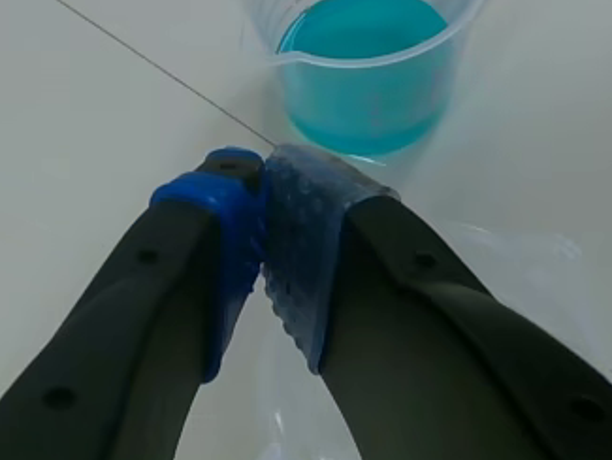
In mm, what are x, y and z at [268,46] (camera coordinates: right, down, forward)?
(-15, -75, 299)

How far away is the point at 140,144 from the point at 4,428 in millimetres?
301

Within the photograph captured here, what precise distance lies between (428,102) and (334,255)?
22.1 centimetres

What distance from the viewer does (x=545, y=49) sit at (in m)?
0.339

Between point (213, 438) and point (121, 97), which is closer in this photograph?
point (213, 438)

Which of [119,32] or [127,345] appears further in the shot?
[119,32]

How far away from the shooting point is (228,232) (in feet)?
0.333

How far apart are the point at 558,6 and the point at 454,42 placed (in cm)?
8.5

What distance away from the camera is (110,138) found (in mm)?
354

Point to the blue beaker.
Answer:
(360, 49)

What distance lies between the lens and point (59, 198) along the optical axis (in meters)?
0.346

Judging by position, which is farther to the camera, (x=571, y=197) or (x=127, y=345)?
(x=571, y=197)

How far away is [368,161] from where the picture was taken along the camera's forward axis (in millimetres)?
330

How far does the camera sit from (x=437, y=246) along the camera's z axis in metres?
0.093

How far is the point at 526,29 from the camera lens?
345 mm

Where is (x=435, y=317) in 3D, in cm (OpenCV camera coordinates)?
(1.3, 0.9, 7.9)

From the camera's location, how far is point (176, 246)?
89 millimetres

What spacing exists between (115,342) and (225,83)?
296 mm
